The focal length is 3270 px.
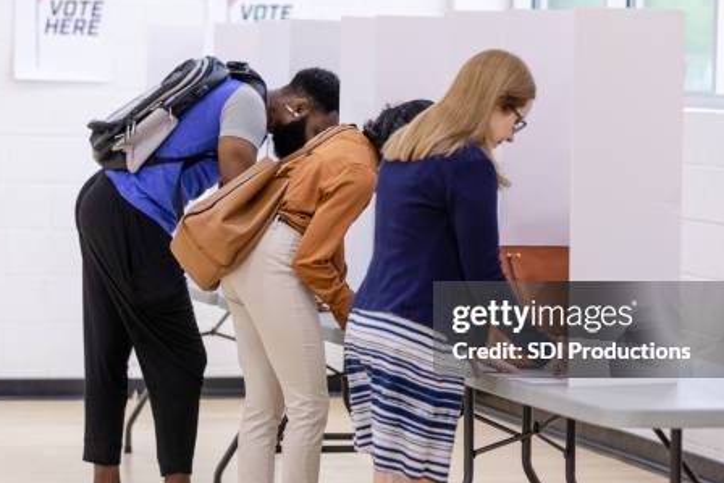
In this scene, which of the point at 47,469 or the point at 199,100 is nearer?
the point at 199,100

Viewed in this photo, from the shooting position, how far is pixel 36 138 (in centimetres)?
1241

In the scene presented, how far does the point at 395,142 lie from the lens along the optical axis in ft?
20.2

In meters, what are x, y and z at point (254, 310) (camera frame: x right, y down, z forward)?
(-0.24, 0.15, 7.22)

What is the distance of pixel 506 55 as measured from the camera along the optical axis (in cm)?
608

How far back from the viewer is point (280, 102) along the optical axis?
26.1ft

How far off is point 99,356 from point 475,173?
2587 mm

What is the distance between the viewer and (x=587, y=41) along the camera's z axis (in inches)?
255

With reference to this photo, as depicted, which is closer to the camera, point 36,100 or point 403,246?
point 403,246

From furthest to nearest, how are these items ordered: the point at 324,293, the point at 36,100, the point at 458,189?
the point at 36,100
the point at 324,293
the point at 458,189

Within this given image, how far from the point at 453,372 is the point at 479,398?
6460 mm

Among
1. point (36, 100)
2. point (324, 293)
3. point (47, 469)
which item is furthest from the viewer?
point (36, 100)

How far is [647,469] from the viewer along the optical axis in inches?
402

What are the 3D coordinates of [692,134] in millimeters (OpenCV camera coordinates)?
(1001, -323, 9902)

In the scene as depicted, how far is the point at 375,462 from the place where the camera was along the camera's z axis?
6307 millimetres

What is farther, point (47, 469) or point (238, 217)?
point (47, 469)

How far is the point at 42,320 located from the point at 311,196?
18.4ft

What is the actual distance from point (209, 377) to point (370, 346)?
6.59m

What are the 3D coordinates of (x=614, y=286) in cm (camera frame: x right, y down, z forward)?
(51, 9, 658)

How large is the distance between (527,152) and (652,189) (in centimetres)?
99

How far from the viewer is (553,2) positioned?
12.6m

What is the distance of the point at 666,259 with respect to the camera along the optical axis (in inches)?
260

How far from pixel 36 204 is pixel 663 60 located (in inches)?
242
